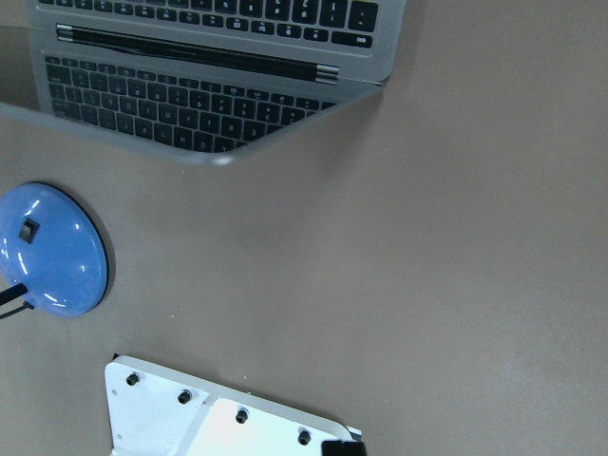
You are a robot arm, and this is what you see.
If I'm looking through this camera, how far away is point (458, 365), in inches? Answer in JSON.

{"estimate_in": 12.9}

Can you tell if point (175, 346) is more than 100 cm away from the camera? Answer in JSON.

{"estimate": false}

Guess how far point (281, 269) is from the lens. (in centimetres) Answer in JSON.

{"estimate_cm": 35.6}

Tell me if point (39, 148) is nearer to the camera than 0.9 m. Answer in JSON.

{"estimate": true}

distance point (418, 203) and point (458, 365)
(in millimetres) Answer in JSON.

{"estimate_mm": 128}

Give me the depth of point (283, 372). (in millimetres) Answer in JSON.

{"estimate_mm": 388}

